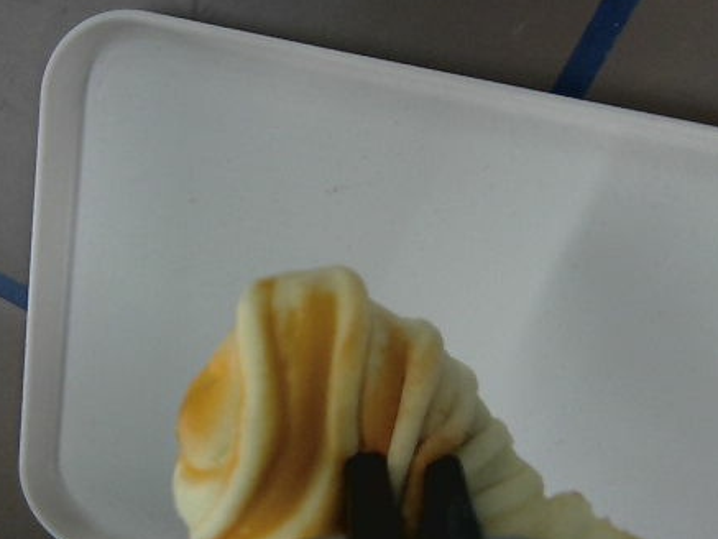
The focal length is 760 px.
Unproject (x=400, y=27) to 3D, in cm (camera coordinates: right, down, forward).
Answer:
(1.3, -7.8, 24.2)

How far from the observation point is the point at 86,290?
288mm

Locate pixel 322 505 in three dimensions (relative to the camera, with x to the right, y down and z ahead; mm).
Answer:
(-7, 44, 145)

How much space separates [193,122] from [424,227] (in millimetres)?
88

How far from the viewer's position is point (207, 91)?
0.258 meters

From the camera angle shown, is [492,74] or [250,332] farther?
[492,74]

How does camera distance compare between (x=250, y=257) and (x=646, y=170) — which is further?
(x=250, y=257)

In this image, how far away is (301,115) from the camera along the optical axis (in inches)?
10.02

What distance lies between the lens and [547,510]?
0.151m

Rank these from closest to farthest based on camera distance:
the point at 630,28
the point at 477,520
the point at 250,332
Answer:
the point at 477,520 → the point at 250,332 → the point at 630,28

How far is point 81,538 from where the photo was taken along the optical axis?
31.8 cm

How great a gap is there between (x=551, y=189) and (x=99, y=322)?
0.571 feet

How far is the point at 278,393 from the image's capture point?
0.150 metres

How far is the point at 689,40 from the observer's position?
230 mm

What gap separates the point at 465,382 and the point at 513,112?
115mm

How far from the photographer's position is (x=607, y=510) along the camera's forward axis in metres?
0.278

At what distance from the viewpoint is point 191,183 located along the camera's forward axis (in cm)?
26.9

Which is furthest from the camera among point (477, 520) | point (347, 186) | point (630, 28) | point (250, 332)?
point (347, 186)

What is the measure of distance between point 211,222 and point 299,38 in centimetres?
7.2

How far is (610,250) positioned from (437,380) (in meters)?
0.122

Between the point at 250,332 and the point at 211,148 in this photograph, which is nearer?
the point at 250,332

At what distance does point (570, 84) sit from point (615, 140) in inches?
0.88

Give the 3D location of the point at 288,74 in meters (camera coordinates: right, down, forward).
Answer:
(-0.024, -0.065, 0.251)
